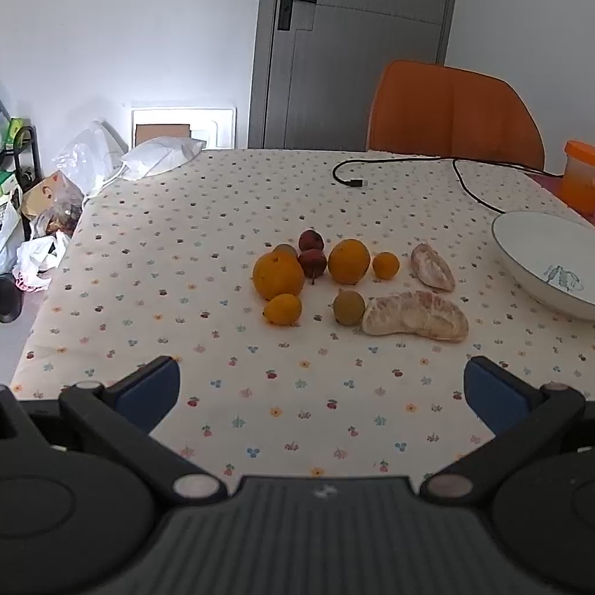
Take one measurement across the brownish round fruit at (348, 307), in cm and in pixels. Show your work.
Actual size ≈ 2.8 cm
Edge pixels: (343, 325), (354, 291)
Size in pixels = √((354 - 343)² + (325 - 291)²) = 36 px
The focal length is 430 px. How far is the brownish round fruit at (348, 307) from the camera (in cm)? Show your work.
Distance from the camera = focal length × actual size / size in pixels = 430 × 2.8 / 36 = 33.4 cm
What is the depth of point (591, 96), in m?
1.070
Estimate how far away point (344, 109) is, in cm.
188.6
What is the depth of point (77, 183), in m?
1.510
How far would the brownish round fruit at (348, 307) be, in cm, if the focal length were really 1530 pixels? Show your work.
Distance from the camera = focal length × actual size / size in pixels = 1530 × 2.8 / 36 = 119.0 cm
